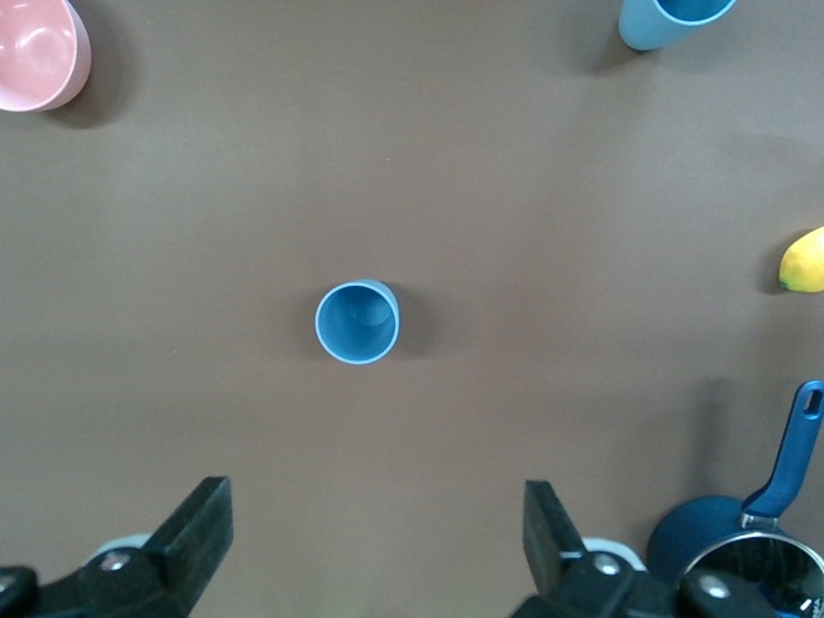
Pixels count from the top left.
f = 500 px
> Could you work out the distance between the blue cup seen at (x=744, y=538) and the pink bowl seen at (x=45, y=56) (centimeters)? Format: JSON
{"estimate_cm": 89.6}
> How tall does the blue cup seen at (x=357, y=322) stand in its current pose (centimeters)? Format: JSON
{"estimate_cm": 9.6}
